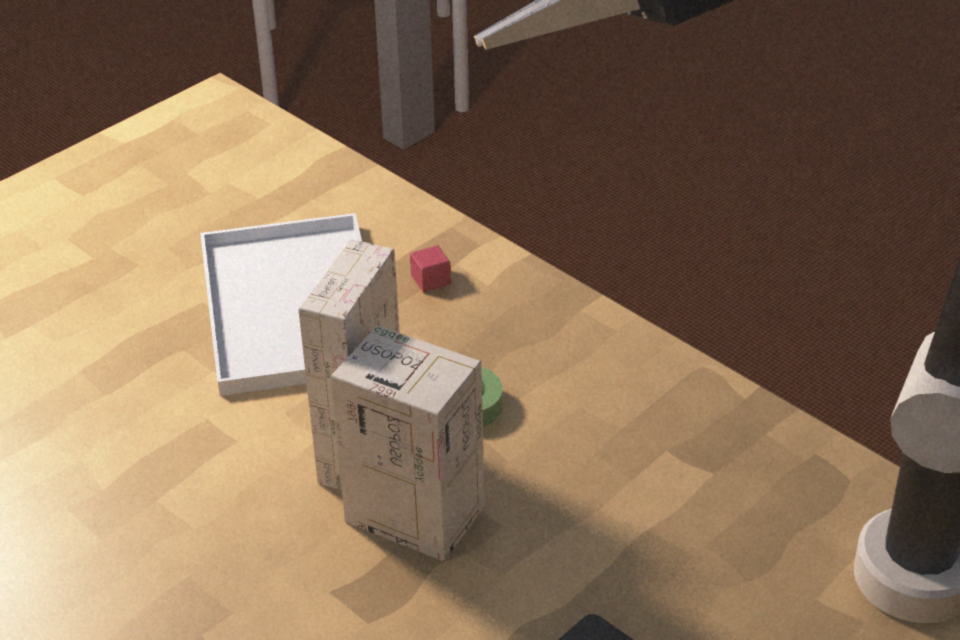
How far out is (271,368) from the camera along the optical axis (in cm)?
146.2

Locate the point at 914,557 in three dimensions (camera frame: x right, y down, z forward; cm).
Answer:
(31.3, 17.1, 122.2)

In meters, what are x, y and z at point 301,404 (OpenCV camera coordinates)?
(-0.151, 0.071, 1.431)

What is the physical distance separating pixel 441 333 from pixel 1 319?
397 millimetres

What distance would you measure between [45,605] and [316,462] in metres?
0.232

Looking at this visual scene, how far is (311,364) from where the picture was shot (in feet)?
4.177

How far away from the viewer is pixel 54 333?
1.507 m

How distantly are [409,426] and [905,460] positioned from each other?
13.80 inches

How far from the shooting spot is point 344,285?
1.260 m

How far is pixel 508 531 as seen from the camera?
1.316m

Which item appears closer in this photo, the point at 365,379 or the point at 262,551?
the point at 365,379

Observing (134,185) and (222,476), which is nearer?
(222,476)

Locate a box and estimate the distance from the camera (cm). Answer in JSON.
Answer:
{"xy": [410, 441], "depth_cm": 122.6}

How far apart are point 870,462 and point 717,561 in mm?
170

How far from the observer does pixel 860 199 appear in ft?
10.380

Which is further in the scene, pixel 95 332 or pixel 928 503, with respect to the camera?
pixel 95 332

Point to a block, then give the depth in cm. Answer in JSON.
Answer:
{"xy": [430, 268], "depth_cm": 152.7}

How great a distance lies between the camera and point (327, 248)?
1.590m

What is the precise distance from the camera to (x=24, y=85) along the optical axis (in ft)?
11.538
